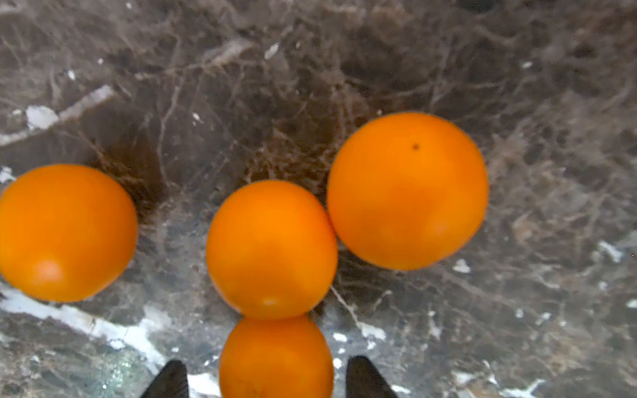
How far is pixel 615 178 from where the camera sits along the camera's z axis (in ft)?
0.326

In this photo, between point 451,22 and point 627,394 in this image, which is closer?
point 451,22

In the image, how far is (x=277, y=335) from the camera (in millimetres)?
85

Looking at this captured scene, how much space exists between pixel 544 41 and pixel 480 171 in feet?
0.129

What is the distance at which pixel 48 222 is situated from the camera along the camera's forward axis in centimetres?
6.4

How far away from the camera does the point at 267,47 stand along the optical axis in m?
0.081

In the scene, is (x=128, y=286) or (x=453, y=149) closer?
(x=453, y=149)

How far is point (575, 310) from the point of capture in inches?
4.46

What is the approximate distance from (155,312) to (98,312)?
0.021 m

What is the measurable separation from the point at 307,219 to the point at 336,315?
0.048 m

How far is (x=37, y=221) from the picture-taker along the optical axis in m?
0.063

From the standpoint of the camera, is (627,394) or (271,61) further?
(627,394)

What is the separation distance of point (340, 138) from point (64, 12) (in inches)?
3.10

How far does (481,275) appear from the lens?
10.7cm

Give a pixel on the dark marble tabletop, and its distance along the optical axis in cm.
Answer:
(257, 32), 7.9 cm

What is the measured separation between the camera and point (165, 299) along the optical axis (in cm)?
10.4

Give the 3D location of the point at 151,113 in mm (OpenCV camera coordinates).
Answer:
(-47, -22, 83)

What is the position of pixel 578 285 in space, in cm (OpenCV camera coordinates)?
(7.5, 2.4, 11.0)
